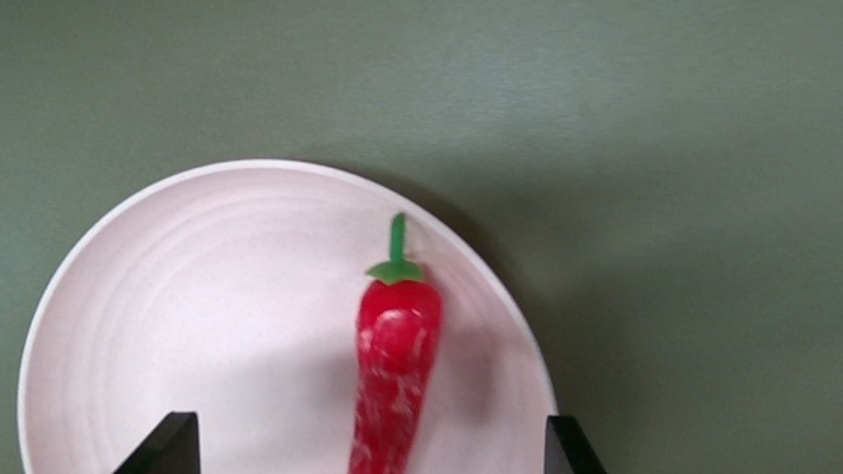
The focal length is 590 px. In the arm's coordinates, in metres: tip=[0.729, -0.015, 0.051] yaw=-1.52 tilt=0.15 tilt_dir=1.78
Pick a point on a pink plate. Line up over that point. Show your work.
Pink plate: pixel (195, 306)
Where the gripper would land: (393, 385)
Offset right in the image: about -0.080 m
Offset up in the image: about 0.018 m
Image right, in the arm's axes = (cos(yaw), sin(yaw)) = (cos(-1.52), sin(-1.52)) = (0.051, -0.999)
Image up, in the arm's axes = (-sin(yaw), cos(yaw)) = (0.999, 0.051)
Move = offset right * image right + offset up * image up = -0.080 * (0.051, -0.999) + 0.018 * (0.999, 0.051) = (0.014, 0.081) m
New position = tip + move = (0.729, -0.015) + (0.014, 0.081) = (0.743, 0.066) m
Distance to move = sqrt(0.014^2 + 0.081^2) = 0.082 m
Lined up to begin with (within 0.02 m)? 0.082 >= 0.02, so no
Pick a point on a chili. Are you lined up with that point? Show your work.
Chili: pixel (385, 405)
Where the gripper would land: (393, 385)
Offset right in the image: about -0.003 m
Offset up in the image: about -0.007 m
Image right, in the arm's axes = (cos(yaw), sin(yaw)) = (cos(-1.52), sin(-1.52)) = (0.051, -0.999)
Image up, in the arm's axes = (-sin(yaw), cos(yaw)) = (0.999, 0.051)
Move = offset right * image right + offset up * image up = -0.003 * (0.051, -0.999) + (-0.007) * (0.999, 0.051) = (-0.007, 0.003) m
New position = tip + move = (0.729, -0.015) + (-0.007, 0.003) = (0.722, -0.012) m
Distance to move = sqrt((-0.007)^2 + 0.003^2) = 0.008 m
Lined up (within 0.02 m)? 0.008 < 0.02, so yes
